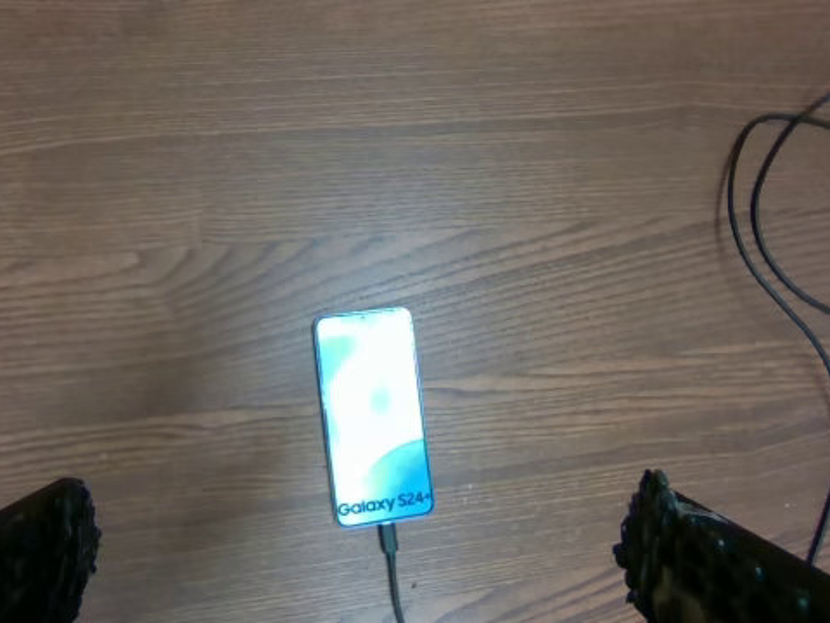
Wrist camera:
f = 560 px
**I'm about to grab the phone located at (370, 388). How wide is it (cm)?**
The true width of the phone located at (370, 388) is 7.4 cm.

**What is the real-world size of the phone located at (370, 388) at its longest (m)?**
At full length, the phone located at (370, 388) measures close to 0.158 m.

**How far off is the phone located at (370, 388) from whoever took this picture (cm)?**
The phone located at (370, 388) lies at roughly 42.8 cm from the camera.

